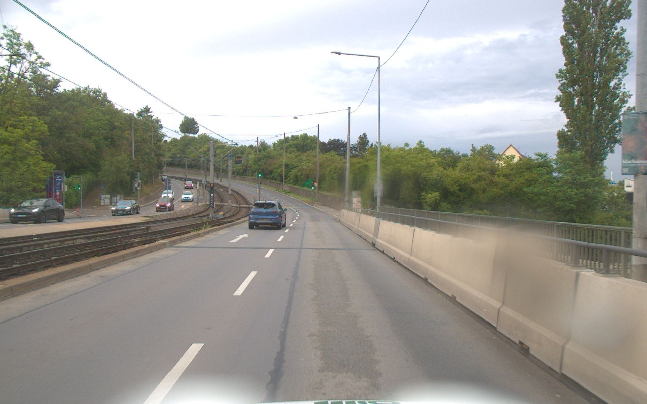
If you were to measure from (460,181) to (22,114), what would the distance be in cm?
4045

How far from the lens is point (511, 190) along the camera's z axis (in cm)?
4807

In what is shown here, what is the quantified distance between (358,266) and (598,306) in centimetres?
820

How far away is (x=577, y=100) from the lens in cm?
5356

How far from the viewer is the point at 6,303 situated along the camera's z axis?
7806mm

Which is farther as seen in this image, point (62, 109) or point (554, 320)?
point (62, 109)

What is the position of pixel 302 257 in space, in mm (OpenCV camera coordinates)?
(-712, 1507, 14605)

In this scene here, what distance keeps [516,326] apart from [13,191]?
44890 mm

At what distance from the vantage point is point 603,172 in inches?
2041

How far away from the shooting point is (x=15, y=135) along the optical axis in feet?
147

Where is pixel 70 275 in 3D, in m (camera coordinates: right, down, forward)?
(-4.91, 1.40, 10.35)

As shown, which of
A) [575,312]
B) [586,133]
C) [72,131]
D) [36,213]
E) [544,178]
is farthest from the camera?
[72,131]

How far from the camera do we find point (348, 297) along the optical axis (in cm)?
854

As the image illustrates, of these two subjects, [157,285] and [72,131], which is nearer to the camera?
[157,285]

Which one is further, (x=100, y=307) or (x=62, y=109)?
(x=62, y=109)

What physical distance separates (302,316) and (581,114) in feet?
172

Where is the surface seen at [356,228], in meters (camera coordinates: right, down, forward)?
(1.37, 1.40, 27.12)

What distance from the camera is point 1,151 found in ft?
143

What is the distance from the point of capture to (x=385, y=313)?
291 inches

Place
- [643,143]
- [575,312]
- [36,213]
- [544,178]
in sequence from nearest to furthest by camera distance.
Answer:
[575,312] < [643,143] < [36,213] < [544,178]

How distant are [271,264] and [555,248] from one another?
20.3 feet

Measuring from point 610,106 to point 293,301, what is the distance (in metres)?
54.7

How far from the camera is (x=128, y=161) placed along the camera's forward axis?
251 feet
